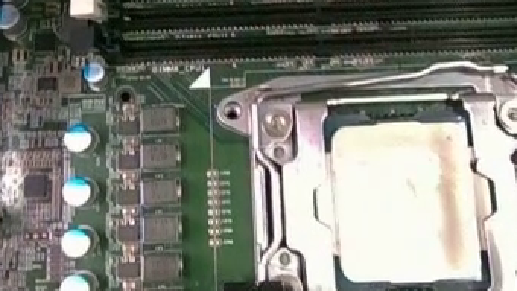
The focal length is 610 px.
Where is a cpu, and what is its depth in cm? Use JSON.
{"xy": [408, 201], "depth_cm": 16.7}
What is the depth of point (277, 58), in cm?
18.5
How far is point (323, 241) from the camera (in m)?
0.17
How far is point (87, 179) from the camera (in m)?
0.17
